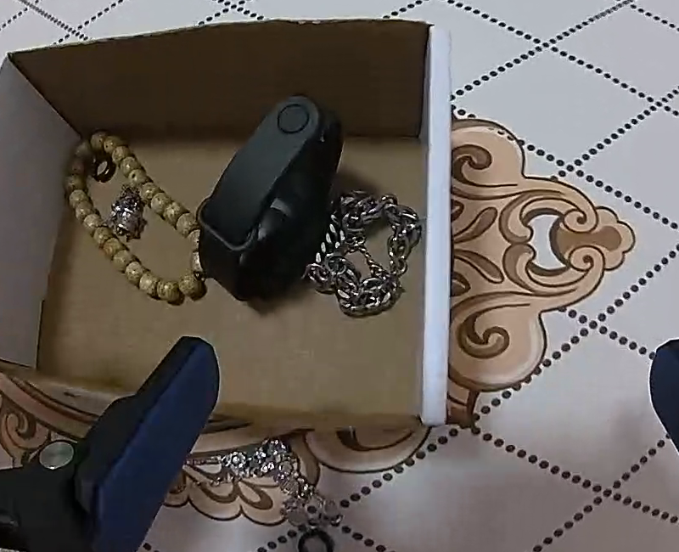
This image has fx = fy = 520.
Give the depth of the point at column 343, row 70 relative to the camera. about 17.5 centimetres
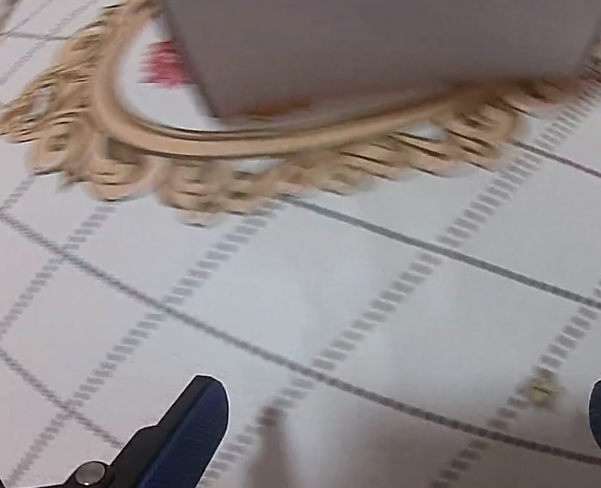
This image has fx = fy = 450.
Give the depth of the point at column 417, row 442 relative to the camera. about 13.4 centimetres
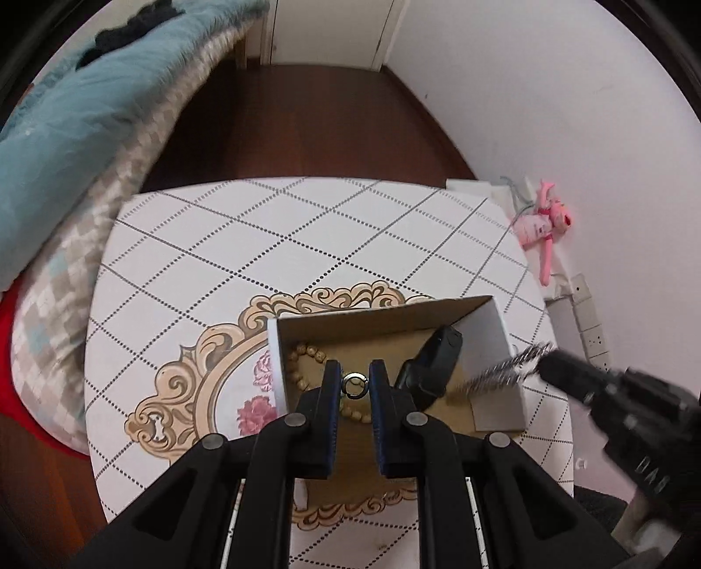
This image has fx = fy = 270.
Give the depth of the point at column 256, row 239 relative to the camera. about 25.9 centimetres
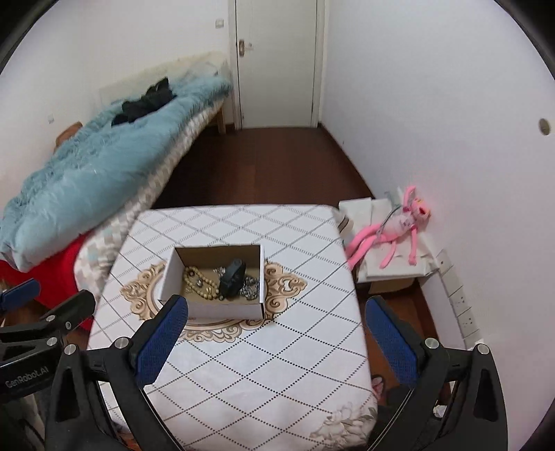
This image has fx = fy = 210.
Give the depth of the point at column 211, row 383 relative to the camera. about 28.4 centimetres
